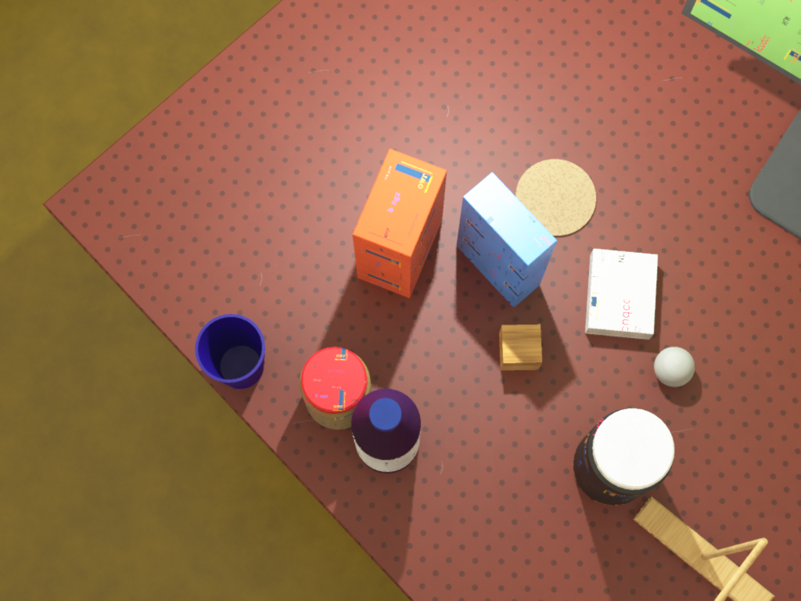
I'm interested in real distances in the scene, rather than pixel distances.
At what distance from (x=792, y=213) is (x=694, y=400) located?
24.0 cm

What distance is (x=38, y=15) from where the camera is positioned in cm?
237.7

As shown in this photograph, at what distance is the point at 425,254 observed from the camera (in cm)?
144.0

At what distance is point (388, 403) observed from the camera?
4.085ft

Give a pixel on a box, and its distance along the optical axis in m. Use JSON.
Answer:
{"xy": [621, 294], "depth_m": 1.432}

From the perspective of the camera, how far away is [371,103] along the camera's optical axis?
4.974ft

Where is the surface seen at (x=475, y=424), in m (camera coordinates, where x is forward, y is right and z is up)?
(1.426, 0.080, -0.133)

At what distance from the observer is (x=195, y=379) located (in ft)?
7.267

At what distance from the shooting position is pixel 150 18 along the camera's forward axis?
237.5 centimetres

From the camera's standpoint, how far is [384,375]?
1.439 metres

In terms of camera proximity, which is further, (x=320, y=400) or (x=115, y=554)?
(x=115, y=554)

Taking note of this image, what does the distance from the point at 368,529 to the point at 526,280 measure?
0.311 metres

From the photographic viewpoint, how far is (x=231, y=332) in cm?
140.3

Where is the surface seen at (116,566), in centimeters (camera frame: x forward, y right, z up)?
(214.1, -45.7, -42.8)

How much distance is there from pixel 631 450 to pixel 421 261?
1.025ft

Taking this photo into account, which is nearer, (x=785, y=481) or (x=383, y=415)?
(x=383, y=415)

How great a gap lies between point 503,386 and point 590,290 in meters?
0.140

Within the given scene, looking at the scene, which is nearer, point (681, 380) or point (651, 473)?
point (651, 473)
